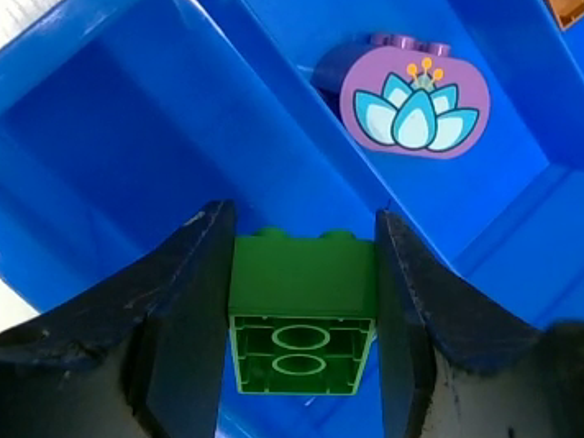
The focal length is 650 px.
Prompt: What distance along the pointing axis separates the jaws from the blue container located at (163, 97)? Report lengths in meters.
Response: 0.083 m

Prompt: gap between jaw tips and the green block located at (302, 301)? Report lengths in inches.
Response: 0.8 in

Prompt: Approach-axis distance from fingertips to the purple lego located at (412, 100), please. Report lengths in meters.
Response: 0.084 m

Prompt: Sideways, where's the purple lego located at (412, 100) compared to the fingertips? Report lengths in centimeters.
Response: 3.6 cm right

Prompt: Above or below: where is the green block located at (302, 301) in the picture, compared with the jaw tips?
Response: below

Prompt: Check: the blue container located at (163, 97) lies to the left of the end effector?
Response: yes

